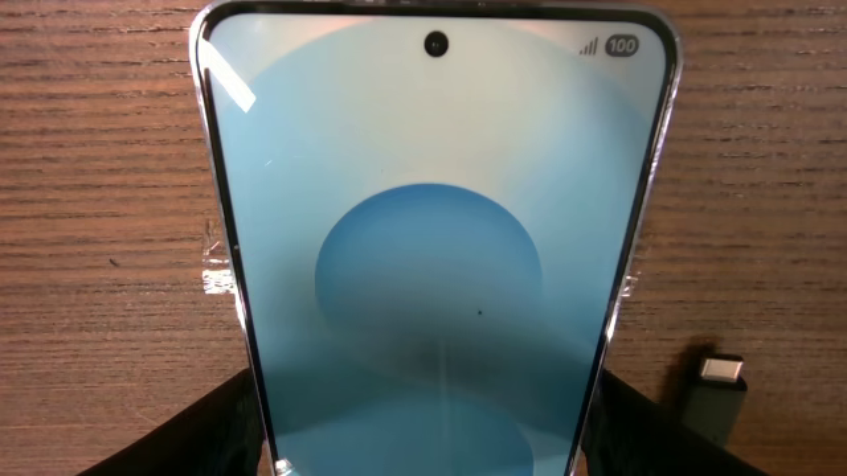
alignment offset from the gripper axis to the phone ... 0.2 cm to the right; 3.8 cm up.
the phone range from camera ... 7.3 cm.
